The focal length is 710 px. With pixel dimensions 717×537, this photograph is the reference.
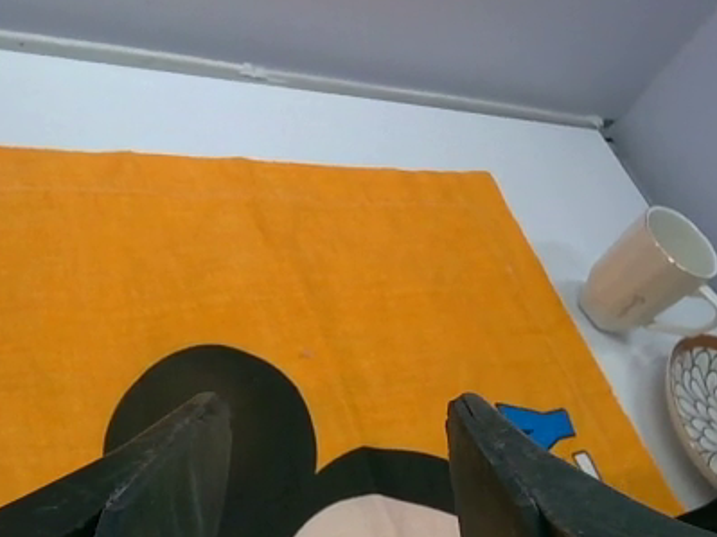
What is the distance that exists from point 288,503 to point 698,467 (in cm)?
36.9

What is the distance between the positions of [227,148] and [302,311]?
17.7 cm

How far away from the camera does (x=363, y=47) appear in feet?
2.487

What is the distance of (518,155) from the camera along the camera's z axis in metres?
0.826

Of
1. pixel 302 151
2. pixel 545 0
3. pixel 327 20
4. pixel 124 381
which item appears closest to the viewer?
pixel 124 381

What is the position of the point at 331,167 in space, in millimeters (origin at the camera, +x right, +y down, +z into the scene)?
(-25, -91, 657)

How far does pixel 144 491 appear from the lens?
0.092 m

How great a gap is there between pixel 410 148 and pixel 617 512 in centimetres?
67.9

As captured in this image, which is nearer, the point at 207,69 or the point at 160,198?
the point at 160,198

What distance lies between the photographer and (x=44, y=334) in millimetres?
438

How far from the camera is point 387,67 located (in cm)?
79.1

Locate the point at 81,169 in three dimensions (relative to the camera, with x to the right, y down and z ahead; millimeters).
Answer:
(-207, -73, 533)

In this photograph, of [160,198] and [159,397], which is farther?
[160,198]

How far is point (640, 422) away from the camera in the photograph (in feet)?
2.044

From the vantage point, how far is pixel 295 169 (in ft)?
2.086

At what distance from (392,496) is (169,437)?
0.382m

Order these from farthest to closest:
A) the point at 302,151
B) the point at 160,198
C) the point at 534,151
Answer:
1. the point at 534,151
2. the point at 302,151
3. the point at 160,198

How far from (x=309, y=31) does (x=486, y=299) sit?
1.050ft

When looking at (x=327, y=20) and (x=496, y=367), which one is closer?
(x=496, y=367)

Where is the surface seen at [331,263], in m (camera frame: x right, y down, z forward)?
(-0.022, -0.004, 0.579)

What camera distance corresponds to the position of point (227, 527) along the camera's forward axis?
40.7cm

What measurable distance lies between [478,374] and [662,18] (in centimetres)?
56.0

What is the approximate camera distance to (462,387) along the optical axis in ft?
1.819
